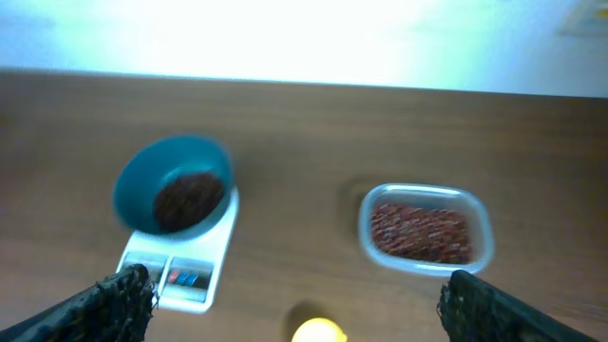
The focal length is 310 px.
How far in the gripper's pointing direction does the bowl located at x=429, y=198 lie beyond the fingertips? Reply in plain English. Along where the gripper points, the separation between its tips and the bowl located at x=429, y=198 is 0.313 meters.
Which way should I jog the tool to line it up with the bowl located at x=429, y=198, left or right? Reply in plain English. To bring the tool in line with the bowl located at x=429, y=198, nudge it right.
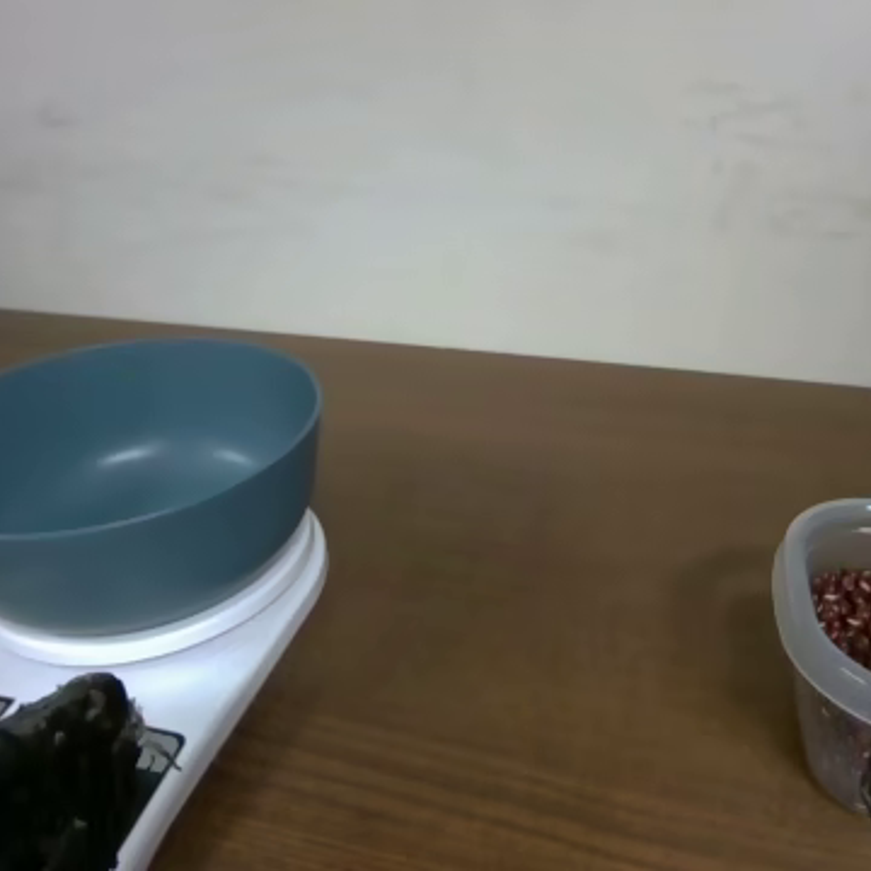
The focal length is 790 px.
How far in the gripper's pointing direction does the bowl located at x=95, y=482 lie beyond the fingertips? Reply in plain English. Along where the gripper points, the separation between its tips and the bowl located at x=95, y=482 is 0.268 meters.
Which way should I jog the tool to line it up with the bowl located at x=95, y=482, left or right? Reply in plain English. To bring the tool in line with the bowl located at x=95, y=482, nudge it left.
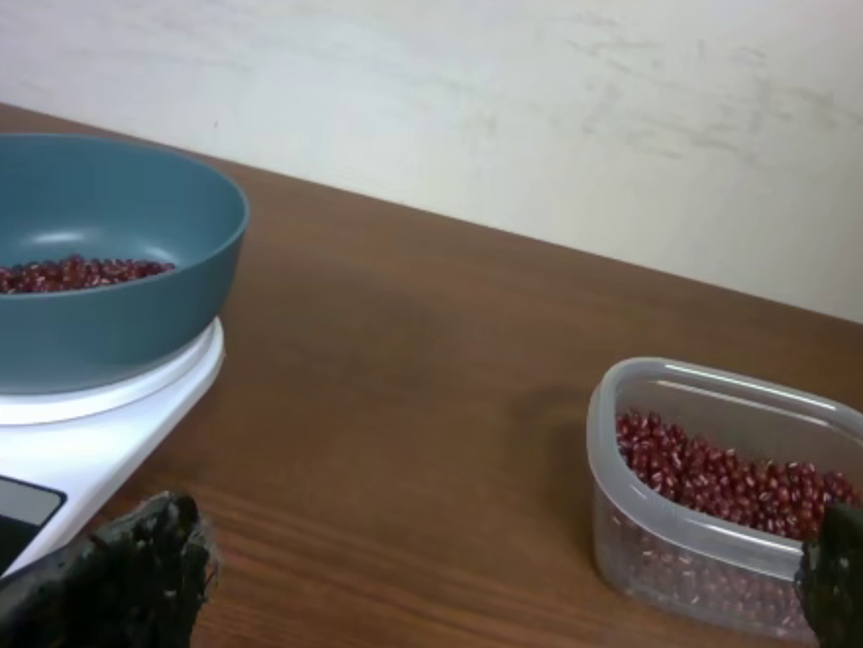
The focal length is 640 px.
How far in the gripper's pointing direction does the bowl located at x=6, y=199 lie beyond the fingertips? Reply in plain English. Along where the gripper points, the separation between its tips and the bowl located at x=6, y=199 is 0.255 meters.
Which way should I jog the tool to line it up with the bowl located at x=6, y=199, left or right? Reply in plain English. To bring the tool in line with the bowl located at x=6, y=199, nudge it left.
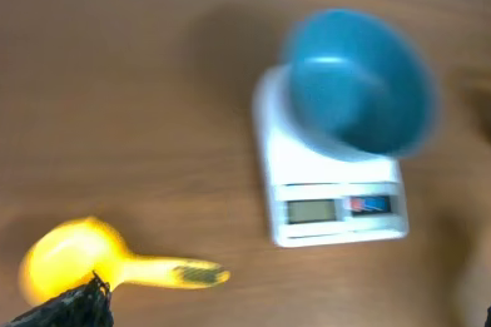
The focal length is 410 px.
How far in the gripper's pointing direction does the yellow scoop lie beyond the fingertips? Reply in plain English. Along where the gripper points, the separation between its tips and the yellow scoop is 0.192 meters.
Which way should I jog the tool to line it up with the yellow scoop, left or right? Reply in plain English. To bring the tool in line with the yellow scoop, nudge it left.
